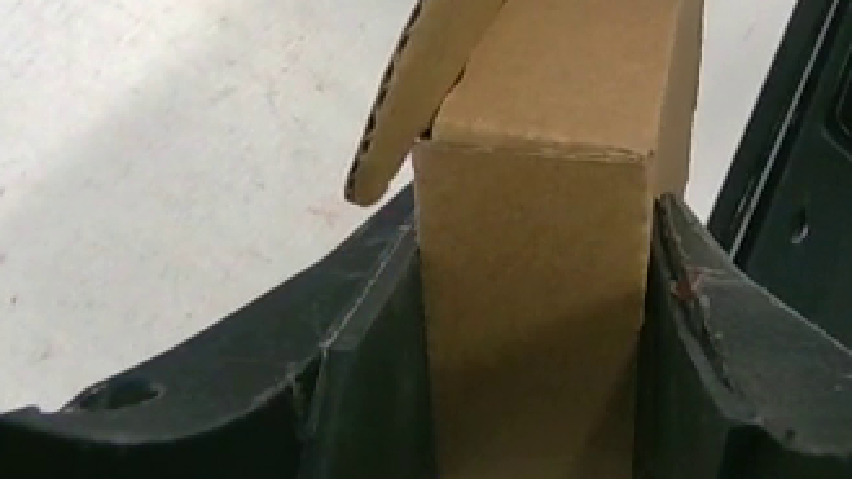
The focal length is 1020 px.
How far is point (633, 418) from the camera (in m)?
0.120
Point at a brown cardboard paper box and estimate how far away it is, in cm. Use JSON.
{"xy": [537, 94], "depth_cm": 11.5}
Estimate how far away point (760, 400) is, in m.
0.074
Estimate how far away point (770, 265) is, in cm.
41.2
